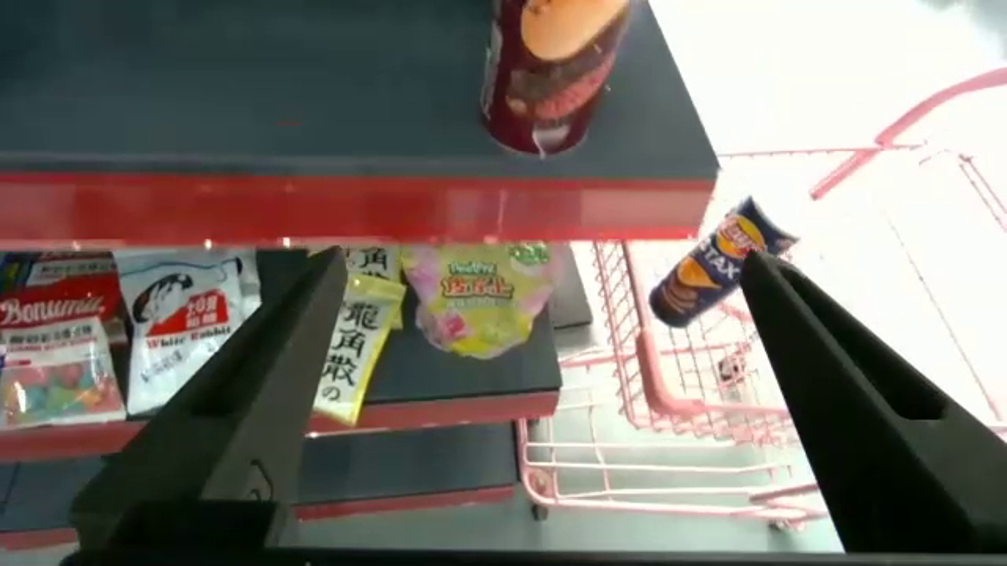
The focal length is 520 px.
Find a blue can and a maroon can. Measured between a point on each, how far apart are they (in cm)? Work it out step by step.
Blue can: at (724, 258), depth ≈ 53.7 cm
Maroon can: at (549, 71), depth ≈ 24.6 cm
Difference across the image ≈ 21.7 cm
Depth difference = 53.7 − 24.6 = 29.1 cm
Distance = √(difference across the image² + depth difference²) = √(21.7² + 29.1²) = 36.3 cm
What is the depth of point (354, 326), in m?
0.648
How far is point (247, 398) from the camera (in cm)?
7.8
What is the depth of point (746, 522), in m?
1.142
